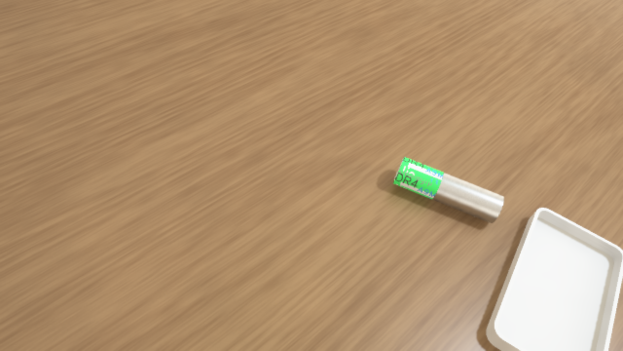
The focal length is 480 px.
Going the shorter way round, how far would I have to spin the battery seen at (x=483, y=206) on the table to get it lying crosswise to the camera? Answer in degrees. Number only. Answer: 22
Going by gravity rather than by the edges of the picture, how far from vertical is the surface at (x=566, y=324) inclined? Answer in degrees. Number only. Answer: 90
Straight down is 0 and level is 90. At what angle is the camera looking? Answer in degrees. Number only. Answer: 39
